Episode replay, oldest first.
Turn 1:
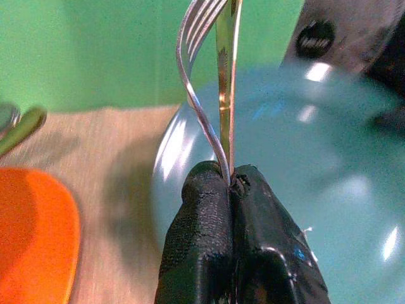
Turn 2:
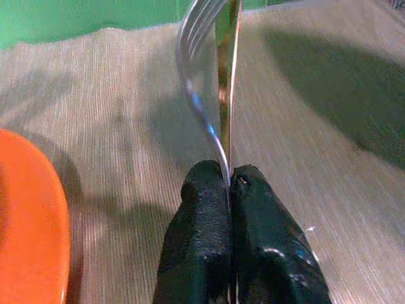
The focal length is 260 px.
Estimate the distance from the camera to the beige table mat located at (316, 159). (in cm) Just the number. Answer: 15
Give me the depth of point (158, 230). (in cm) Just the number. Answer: 13
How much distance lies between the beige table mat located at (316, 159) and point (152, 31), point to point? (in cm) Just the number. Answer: 17
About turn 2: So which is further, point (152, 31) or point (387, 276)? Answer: point (152, 31)
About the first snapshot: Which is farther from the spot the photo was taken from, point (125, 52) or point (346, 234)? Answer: point (125, 52)
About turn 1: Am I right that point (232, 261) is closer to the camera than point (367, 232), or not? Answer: Yes
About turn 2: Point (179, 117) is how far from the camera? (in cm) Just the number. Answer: 17
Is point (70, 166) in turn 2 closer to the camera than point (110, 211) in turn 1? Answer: Yes
